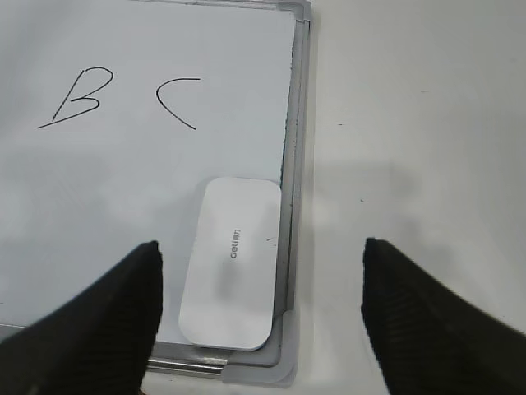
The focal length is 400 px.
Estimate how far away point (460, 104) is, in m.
0.44
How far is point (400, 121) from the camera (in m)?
0.42
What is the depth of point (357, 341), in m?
0.30
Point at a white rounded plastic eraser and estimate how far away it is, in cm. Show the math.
Position in the image: (232, 262)
Endpoints: (223, 347), (238, 177)
Size in pixels = √((238 − 223)² + (347 − 177)²) = 171 px
Physical size ≈ 13.3 cm
Distance = focal length × physical size / size in pixels = 400 × 13.3 / 171 = 31.1 cm
